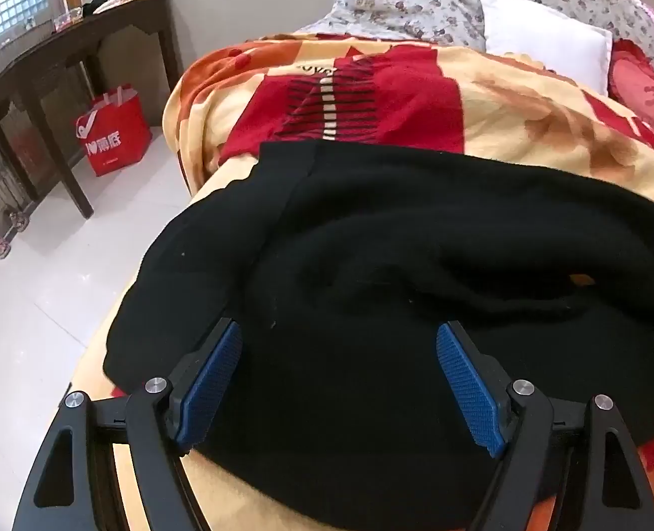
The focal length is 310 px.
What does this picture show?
A black piece of fabric lies spread over a patterned bed cover, with two black gripper jaws in front of it.
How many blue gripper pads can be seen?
There are two blue pads.
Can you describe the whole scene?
This is a bedroom with a bed covered by a cream, orange and red blanket, and a large black cloth is laid out on top. Pillows sit at the far end of the bed, and a dark table and a red bag are on the left over a pale, shiny floor. Two black gripper arms reach in from the bottom of the view.
Guess how far the point located at (393,241) is from the lens. (Unit: mm) A rough figure will do.
168 millimeters.
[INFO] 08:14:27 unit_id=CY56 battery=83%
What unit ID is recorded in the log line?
CY56
